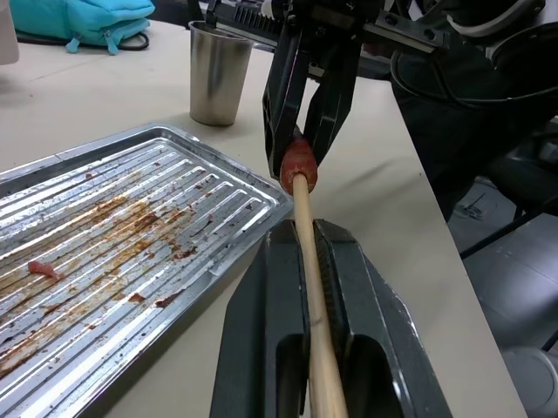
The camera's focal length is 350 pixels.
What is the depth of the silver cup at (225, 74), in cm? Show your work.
Actual size ≈ 5.5 cm
Edge pixels: (190, 74), (246, 74)
Size in pixels = 246 - 190 = 56 px
Depth = focal length * actual size / size in pixels = 350 * 5.5 / 56 = 34.4 cm
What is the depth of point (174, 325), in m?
0.150
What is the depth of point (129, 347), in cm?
13.8
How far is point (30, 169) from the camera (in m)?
0.215
